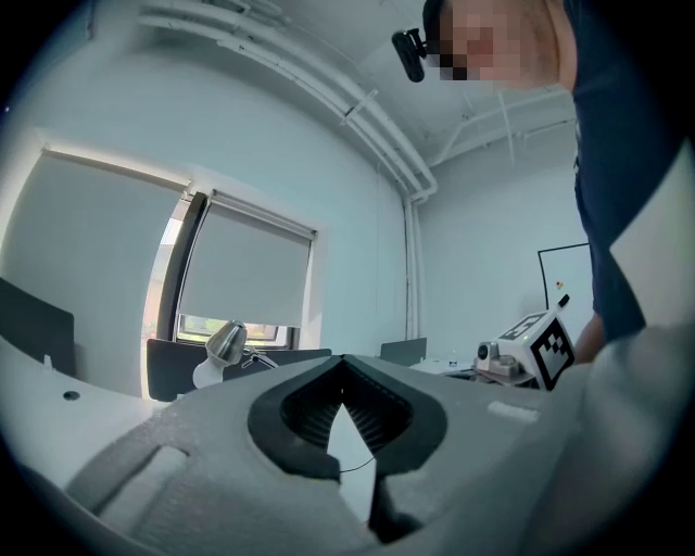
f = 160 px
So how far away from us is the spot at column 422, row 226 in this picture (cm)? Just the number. 203.9
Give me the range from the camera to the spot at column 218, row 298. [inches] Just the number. 28.4
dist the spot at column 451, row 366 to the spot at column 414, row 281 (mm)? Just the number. 919
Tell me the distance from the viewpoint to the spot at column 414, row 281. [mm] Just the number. 1716
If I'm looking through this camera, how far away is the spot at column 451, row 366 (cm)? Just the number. 110.0
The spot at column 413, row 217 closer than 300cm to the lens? Yes
